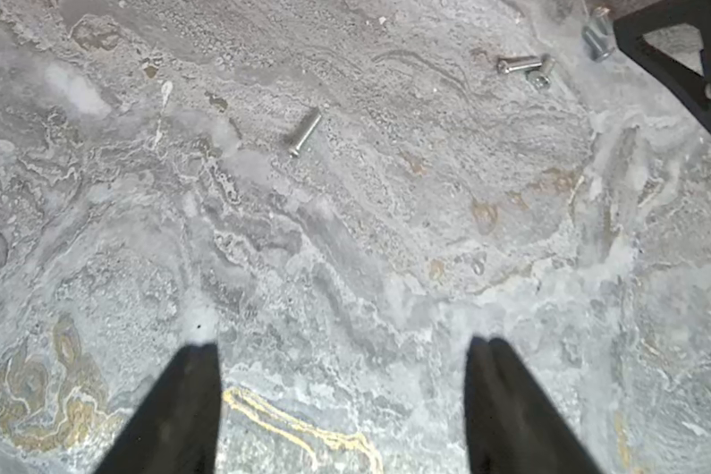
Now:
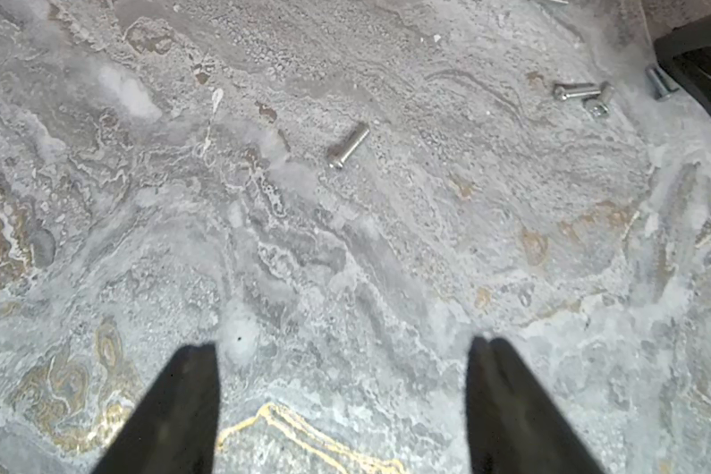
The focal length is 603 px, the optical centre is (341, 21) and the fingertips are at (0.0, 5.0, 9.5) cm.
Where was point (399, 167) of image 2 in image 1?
[350, 147]
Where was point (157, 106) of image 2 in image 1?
[106, 102]
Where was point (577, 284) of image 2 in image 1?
[527, 250]
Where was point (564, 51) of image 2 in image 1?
[506, 26]
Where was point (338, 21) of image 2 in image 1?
[284, 8]
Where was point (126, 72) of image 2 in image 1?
[73, 70]
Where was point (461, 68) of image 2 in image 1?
[407, 48]
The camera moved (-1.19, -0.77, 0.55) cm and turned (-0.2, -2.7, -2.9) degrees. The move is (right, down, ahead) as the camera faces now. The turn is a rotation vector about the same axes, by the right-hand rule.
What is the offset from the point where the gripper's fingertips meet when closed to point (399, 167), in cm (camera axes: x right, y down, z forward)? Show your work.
Same point in image 1: (350, 147)
Lens distortion: small
With the camera's turn undone = (350, 147) rotated by (0.2, 2.7, 2.9) degrees = (372, 146)
Parallax in x = 372 - 399 = -27 px
Pixels from centre = 372 - 341 = 31 px
Depth = (focal length × move right - pixels from centre × move ahead) / parallax = (603 × (-1.19) - 31 × 0.55) / (-27) = (-717.57 - 17.05) / (-27) = -734.62 / (-27) = 27.2 cm
Right of the camera ≈ 2.6 cm
Down from the camera ≈ 6.2 cm
From the fingertips = (right, down, depth) - fingertips = (2.6, 6.2, 27.2) - (0.0, 5.0, 9.5) = (2.6, 1.2, 17.7) cm
Between the fingers? no
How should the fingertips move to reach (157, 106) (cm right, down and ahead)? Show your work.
Same point in image 1: (106, 102)
Lens distortion: small
With the camera's turn undone = (106, 102) rotated by (0.2, 2.7, 2.9) degrees = (135, 87)
Parallax in x = 135 - 157 = -22 px
Pixels from centre = 135 - 341 = -206 px
Depth = (focal length × move right - pixels from centre × move ahead) / parallax = (603 × (-1.19) - (-206) × 0.55) / (-22) = (-717.57 - (-113.3)) / (-22) = -604.27 / (-22) = 27.5 cm
Right of the camera ≈ -8.4 cm
Down from the camera ≈ 3.6 cm
From the fingertips = (right, down, depth) - fingertips = (-8.4, 3.6, 27.5) - (0.0, 5.0, 9.5) = (-8.4, -1.4, 18.0) cm
Between the fingers? no
